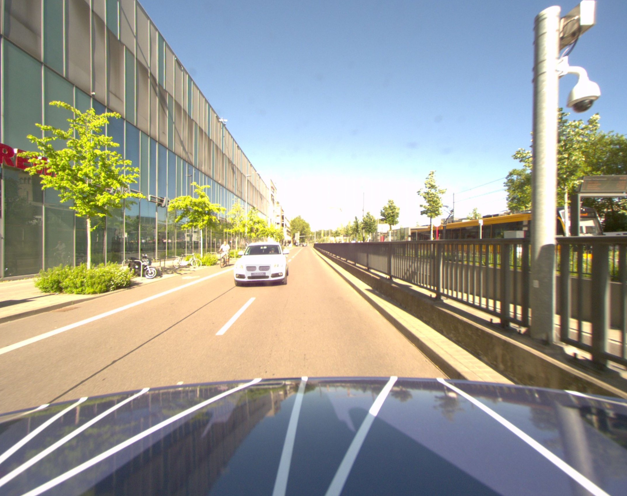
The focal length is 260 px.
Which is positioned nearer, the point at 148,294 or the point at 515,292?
the point at 515,292

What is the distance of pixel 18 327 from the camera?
5.67m

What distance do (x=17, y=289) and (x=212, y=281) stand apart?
6547 mm

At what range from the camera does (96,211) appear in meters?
9.28

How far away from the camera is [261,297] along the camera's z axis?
815cm

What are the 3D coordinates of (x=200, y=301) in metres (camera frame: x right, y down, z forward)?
(-3.39, 1.61, 7.87)

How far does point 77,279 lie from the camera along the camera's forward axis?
821 centimetres

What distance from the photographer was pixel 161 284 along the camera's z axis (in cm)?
1138

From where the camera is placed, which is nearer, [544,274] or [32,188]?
[544,274]

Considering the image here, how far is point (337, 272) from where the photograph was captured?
13.3m

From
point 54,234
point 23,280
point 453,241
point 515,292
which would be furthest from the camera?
point 453,241

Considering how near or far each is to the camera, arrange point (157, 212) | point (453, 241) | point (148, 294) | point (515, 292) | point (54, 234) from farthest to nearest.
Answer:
point (453, 241) → point (157, 212) → point (54, 234) → point (148, 294) → point (515, 292)

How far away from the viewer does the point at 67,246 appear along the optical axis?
1211 cm

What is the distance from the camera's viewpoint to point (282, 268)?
938cm

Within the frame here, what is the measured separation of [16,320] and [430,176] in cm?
2184

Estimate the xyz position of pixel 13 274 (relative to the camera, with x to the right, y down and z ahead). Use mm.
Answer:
(-11694, 1046, 9930)

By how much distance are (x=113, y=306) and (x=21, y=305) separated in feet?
7.36

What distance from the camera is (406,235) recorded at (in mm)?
28088

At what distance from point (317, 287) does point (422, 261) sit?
5615 mm

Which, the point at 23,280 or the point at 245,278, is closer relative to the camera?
the point at 245,278

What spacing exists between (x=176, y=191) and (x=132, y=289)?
14.7 metres

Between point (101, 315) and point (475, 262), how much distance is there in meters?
8.22

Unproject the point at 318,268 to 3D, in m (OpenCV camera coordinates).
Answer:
(0.29, 1.32, 16.90)
